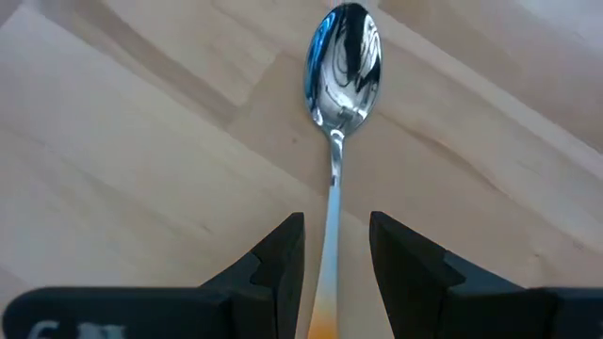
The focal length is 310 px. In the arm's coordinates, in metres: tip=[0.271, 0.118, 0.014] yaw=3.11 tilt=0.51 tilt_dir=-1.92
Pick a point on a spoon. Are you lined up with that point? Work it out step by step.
Spoon: at (341, 66)
Where the gripper would land: (317, 223)
Error right in the image ≈ 0.009 m
Error up in the image ≈ 0.066 m
Image right, in the arm's axes = (cos(yaw), sin(yaw)) = (cos(3.11), sin(3.11)) = (-1.000, 0.032)
Image up, in the arm's axes = (-sin(yaw), cos(yaw)) = (-0.032, -1.000)
Move = error right × image right + error up × image up = 0.009 × (-1.000, 0.032) + 0.066 × (-0.032, -1.000) = (-0.011, -0.066) m
Goal = tip + move = (0.271, 0.118) + (-0.011, -0.066) = (0.260, 0.052) m
Length of the move = √((-0.011)² + (-0.066)²) = 0.067 m
Lined up (within 0.02 m)? 0.067 ≥ 0.02, so no
